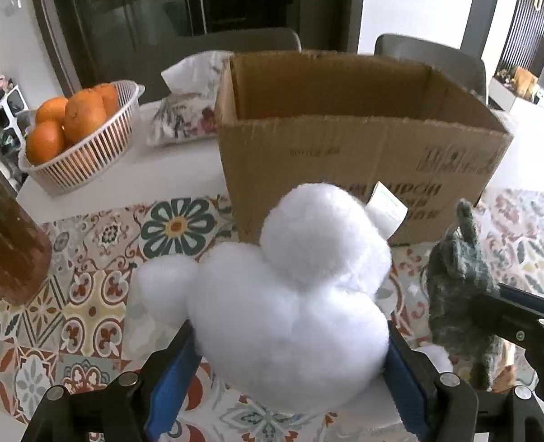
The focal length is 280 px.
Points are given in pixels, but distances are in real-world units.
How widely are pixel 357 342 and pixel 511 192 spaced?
449 millimetres

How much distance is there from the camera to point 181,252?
0.935 feet

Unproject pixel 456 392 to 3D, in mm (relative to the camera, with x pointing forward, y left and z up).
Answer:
(56, -53, -48)

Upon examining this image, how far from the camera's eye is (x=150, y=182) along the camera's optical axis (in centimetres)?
35.7

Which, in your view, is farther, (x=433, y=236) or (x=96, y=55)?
(x=96, y=55)

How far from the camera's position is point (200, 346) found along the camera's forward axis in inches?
3.54

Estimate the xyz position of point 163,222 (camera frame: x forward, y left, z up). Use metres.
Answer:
(0.313, 0.129, 0.000)

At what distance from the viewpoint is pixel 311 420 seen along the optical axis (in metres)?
0.179

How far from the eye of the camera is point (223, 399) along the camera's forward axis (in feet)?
0.636

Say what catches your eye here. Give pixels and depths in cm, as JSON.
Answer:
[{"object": "grey-green knitted glove", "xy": [459, 289], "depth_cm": 11.6}, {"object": "patterned tablecloth", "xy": [79, 289], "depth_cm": 26.3}, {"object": "open cardboard box", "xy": [359, 139], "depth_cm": 16.3}, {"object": "floral tissue pack", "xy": [188, 112], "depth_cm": 37.2}]

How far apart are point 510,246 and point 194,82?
1.656 feet

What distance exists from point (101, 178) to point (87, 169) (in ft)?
0.095

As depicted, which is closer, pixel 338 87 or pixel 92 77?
pixel 338 87

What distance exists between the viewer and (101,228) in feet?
1.031

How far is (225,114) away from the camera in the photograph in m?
0.174

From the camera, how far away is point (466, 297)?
11.4 centimetres

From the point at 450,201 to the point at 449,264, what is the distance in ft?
0.426

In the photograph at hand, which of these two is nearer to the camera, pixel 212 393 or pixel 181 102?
pixel 212 393
